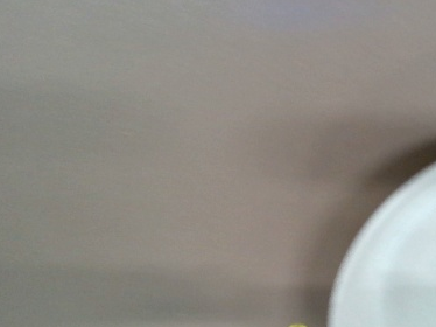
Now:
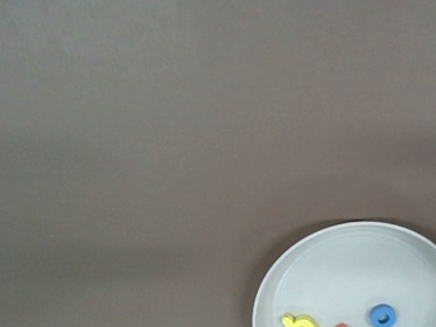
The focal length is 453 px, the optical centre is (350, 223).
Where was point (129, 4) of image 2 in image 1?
out of view
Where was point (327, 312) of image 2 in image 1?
out of view
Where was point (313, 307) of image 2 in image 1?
[430, 289]
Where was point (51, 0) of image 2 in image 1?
out of view
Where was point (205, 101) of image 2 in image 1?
out of view
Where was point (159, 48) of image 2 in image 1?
out of view
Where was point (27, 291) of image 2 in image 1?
out of view
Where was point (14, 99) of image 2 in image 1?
out of view
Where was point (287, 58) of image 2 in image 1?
out of view
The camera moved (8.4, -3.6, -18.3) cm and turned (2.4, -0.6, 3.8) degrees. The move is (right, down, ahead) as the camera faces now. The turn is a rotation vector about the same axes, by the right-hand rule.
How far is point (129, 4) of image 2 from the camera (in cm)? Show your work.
In image 1: out of view, so can't triangulate
Depth: about 33.4 cm
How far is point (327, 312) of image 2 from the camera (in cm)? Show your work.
In image 1: out of view, so can't triangulate
Depth: about 43.0 cm
